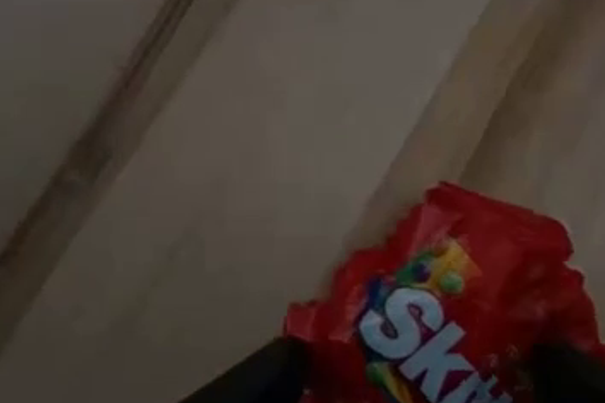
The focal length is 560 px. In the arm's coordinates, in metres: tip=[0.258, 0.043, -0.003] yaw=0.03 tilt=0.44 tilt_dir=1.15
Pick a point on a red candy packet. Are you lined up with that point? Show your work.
Red candy packet: at (458, 294)
Going straight down, the gripper lands at: (424, 369)
Offset right in the picture ≈ 0.000 m
Offset up in the picture ≈ 0.015 m
Picture right, in the arm's axes = (cos(yaw), sin(yaw)) = (cos(0.03), sin(0.03)) = (1.000, 0.030)
Picture up, in the arm's axes = (-sin(yaw), cos(yaw)) = (-0.030, 1.000)
Move = offset right × picture right + offset up × picture up = 0.000 × (1.000, 0.030) + 0.015 × (-0.030, 1.000) = (0.000, 0.015) m
Target = tip + move = (0.258, 0.043) + (0.000, 0.015) = (0.258, 0.058) m
Distance to move = √(0.000² + 0.015²) = 0.015 m
Lined up (within 0.02 m)? 0.015 < 0.02, so yes
